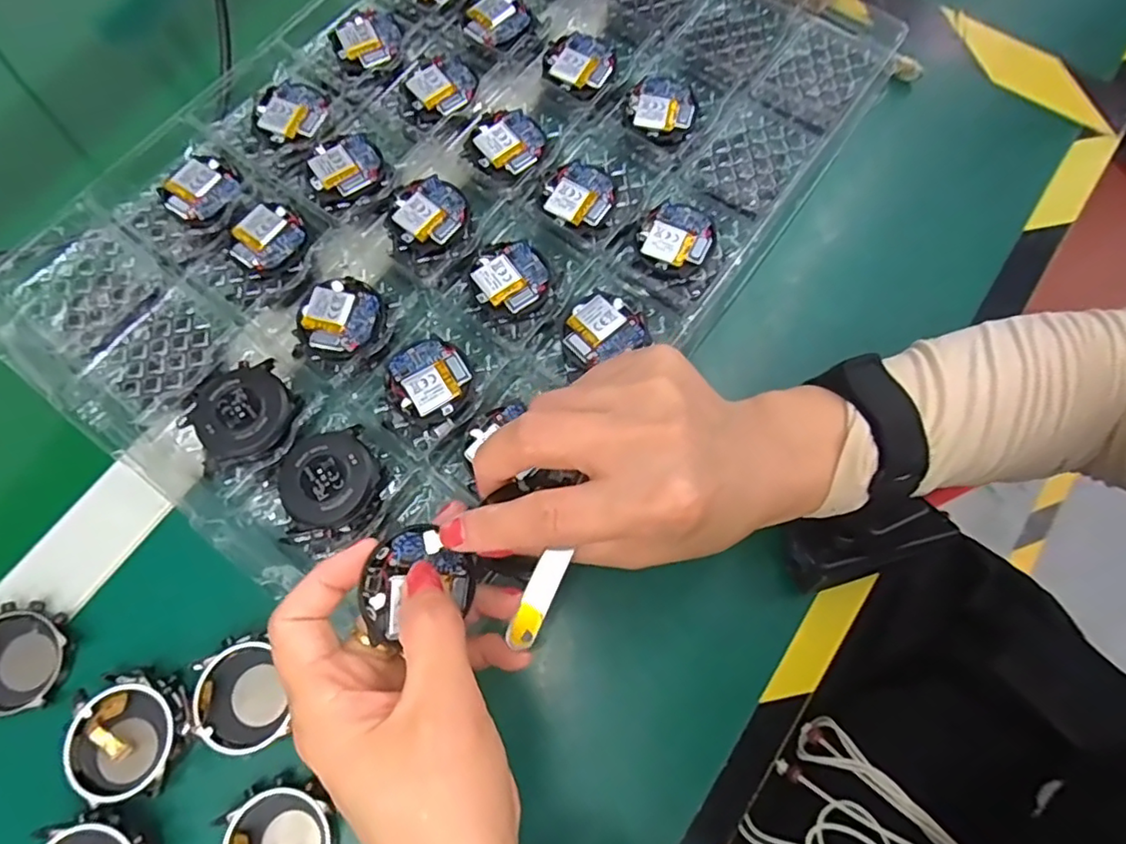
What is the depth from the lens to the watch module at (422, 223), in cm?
32.8
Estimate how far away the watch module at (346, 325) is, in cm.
31.1
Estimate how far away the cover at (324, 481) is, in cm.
28.4
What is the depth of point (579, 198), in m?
0.328
